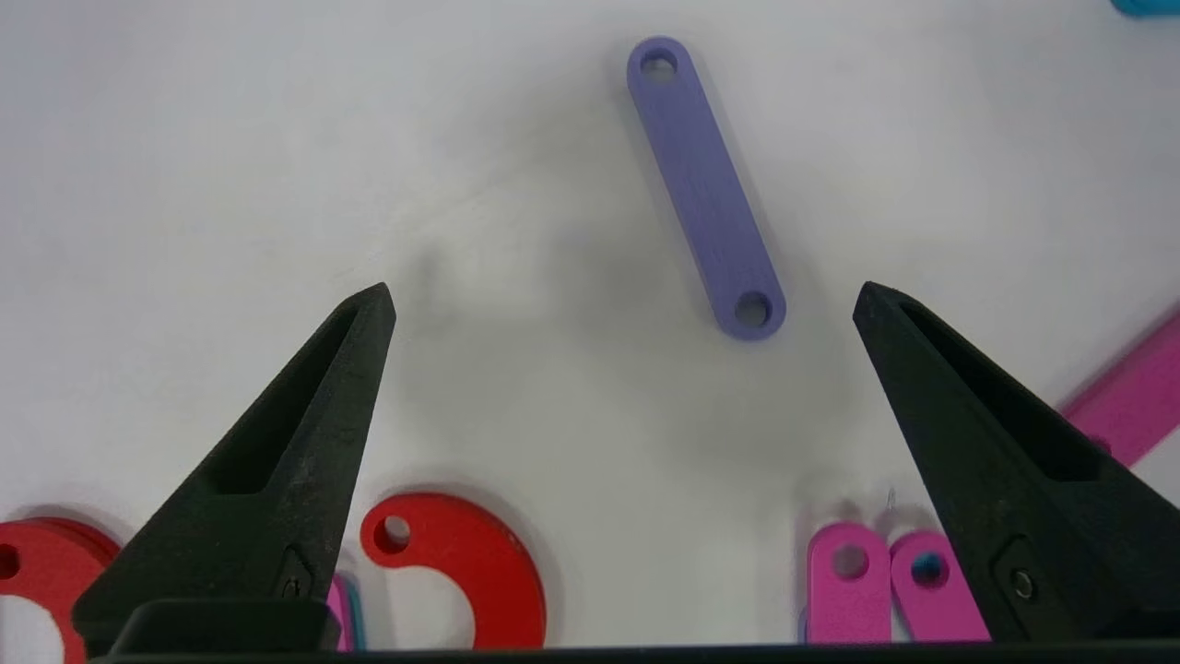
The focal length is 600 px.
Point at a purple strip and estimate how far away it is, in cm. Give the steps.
Location: (704, 186)
Edge pixels: (648, 38), (762, 339)
Size in the image = √((762 - 648)² + (339 - 38)²) = 322 px
Physical size ≈ 8.8 cm
Distance from the camera = focal length · physical size / size in the image = 600 · 8.8 / 322 = 16.4 cm
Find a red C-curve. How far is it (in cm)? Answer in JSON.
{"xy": [461, 577], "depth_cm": 15.8}
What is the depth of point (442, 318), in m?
0.169
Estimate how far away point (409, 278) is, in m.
0.170
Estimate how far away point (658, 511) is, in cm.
16.4
